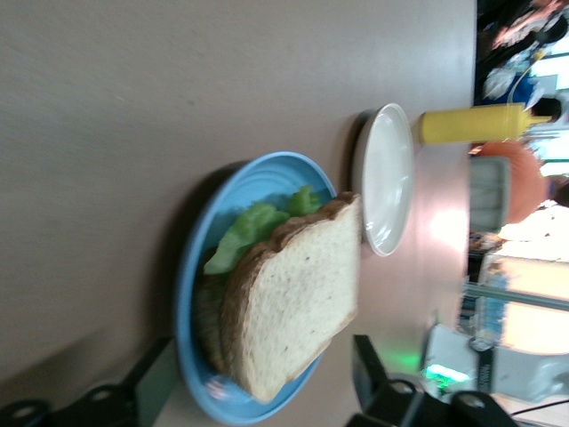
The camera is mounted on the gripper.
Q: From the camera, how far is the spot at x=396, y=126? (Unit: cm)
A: 49.7 cm
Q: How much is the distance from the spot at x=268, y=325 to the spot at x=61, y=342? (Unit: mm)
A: 104 mm
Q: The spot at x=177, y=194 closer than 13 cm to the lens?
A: no
